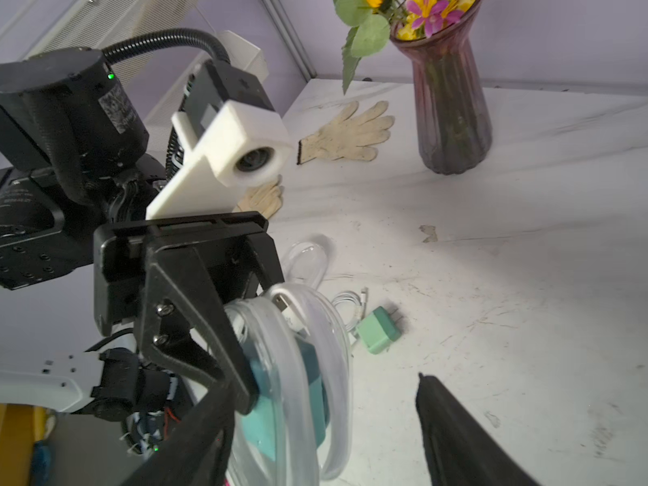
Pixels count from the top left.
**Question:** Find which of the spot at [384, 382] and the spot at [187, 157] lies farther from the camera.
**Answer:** The spot at [384, 382].

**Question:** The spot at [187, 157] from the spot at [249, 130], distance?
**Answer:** 3.8 cm.

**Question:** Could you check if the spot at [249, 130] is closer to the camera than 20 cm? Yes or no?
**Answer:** Yes.

